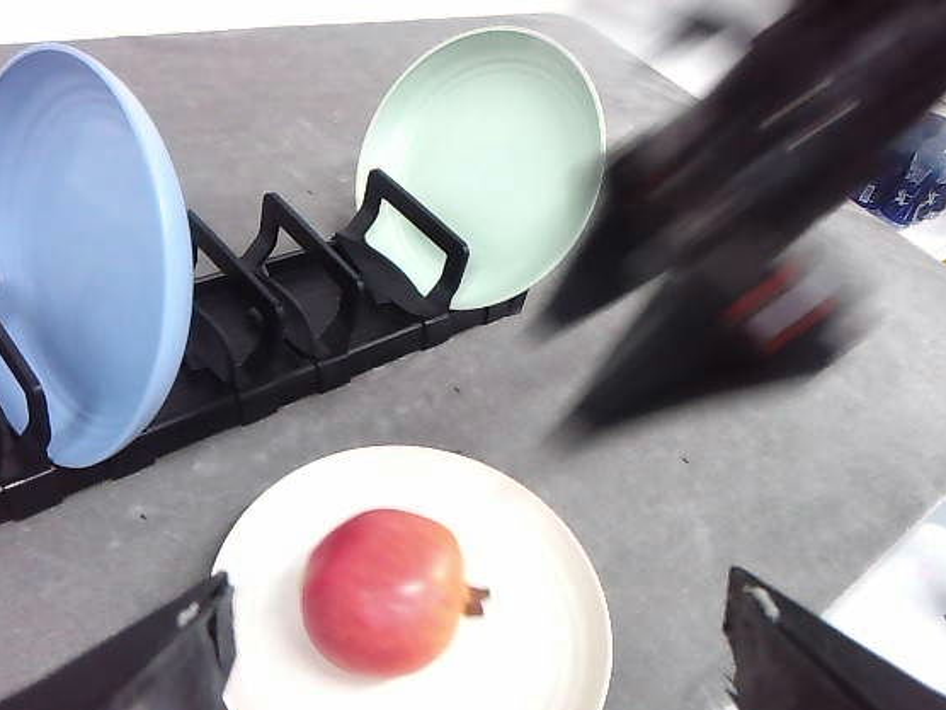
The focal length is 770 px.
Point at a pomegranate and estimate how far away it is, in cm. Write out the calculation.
Position in the image: (385, 595)
Edges: (322, 653), (448, 531)
Apparent size = √((448 - 322)² + (653 - 531)²) = 175 px
True size ≈ 8.0 cm
Depth = focal length · true size / apparent size = 770 · 8.0 / 175 = 35.2 cm
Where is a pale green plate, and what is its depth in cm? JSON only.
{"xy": [487, 128], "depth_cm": 58.5}
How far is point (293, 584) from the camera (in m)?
0.401
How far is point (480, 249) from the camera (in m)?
0.573
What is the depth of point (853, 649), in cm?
10.1
